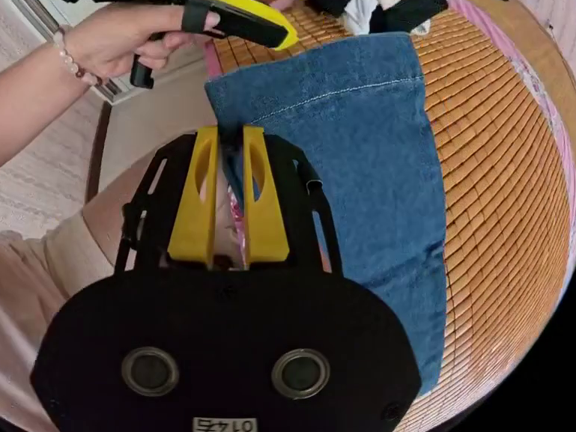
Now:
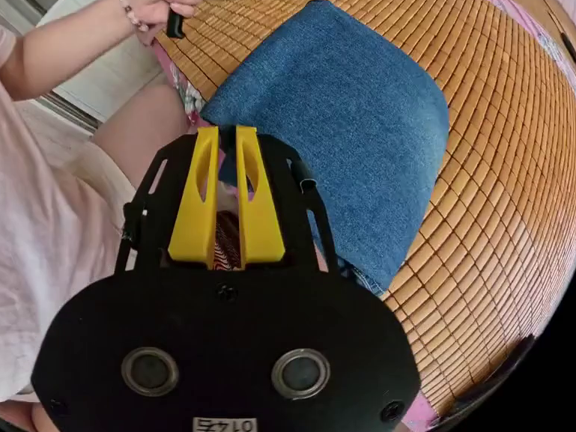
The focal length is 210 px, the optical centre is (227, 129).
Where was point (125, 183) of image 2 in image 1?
hidden
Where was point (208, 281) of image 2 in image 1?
on the gripper
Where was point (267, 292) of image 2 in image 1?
on the gripper
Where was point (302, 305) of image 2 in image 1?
on the gripper
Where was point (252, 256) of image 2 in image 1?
on the gripper
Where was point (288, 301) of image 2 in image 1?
on the gripper
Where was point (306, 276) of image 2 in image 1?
on the gripper
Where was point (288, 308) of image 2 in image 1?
on the gripper
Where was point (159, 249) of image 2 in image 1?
on the gripper
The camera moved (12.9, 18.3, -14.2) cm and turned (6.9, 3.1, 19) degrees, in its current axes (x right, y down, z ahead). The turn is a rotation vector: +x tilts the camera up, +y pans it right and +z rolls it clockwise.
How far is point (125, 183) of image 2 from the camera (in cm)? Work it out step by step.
Same point in image 1: hidden, so can't triangulate
Depth by eye ≈ 34.2 cm
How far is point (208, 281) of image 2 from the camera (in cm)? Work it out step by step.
Same point in image 1: it moves with the camera, so can't triangulate
Depth by eye ≈ 4.7 cm
